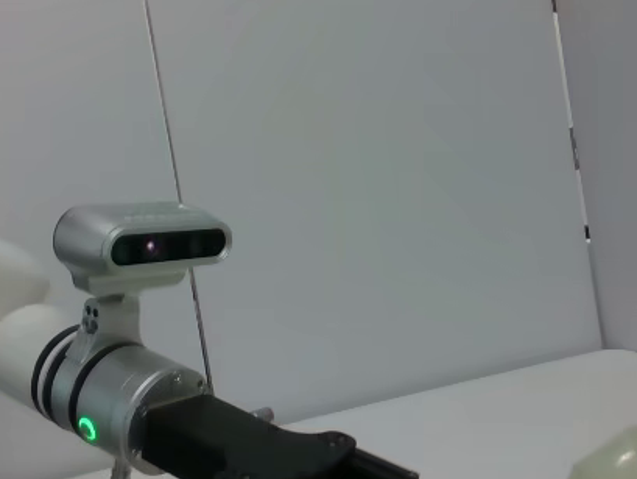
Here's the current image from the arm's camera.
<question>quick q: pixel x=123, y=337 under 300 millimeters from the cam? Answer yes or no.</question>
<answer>no</answer>
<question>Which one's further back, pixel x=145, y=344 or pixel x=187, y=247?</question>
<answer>pixel x=145, y=344</answer>
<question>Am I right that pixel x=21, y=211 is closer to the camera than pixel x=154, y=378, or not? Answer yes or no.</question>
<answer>no</answer>
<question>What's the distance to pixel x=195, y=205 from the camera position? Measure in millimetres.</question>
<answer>840</answer>
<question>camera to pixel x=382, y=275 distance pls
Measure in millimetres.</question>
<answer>897</answer>
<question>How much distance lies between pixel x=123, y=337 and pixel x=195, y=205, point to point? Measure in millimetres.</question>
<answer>337</answer>
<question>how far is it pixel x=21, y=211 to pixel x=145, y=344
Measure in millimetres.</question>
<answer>157</answer>
